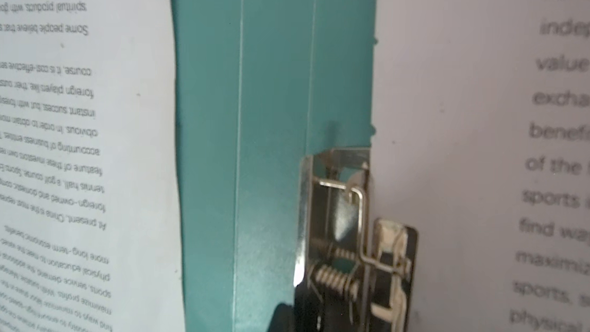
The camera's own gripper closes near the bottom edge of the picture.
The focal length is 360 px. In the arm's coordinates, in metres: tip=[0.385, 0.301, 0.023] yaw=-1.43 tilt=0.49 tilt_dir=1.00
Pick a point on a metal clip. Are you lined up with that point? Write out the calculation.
Metal clip: pixel (358, 247)
Where the gripper would land: (305, 305)
Gap right in the picture ≈ 0.015 m
Gap up in the picture ≈ 0.022 m
Picture right, in the arm's axes = (cos(yaw), sin(yaw)) = (cos(-1.43), sin(-1.43)) = (0.140, -0.990)
Picture up, in the arm's axes = (-sin(yaw), cos(yaw)) = (0.990, 0.140)
Move = gap right · picture right + gap up · picture up = 0.015 · (0.140, -0.990) + 0.022 · (0.990, 0.140) = (0.024, -0.012) m
Goal = tip + move = (0.385, 0.301) + (0.024, -0.012) = (0.409, 0.289) m
Distance to move = √(0.024² + (-0.012)²) = 0.027 m
Lined up (within 0.02 m)? 0.027 ≥ 0.02, so no
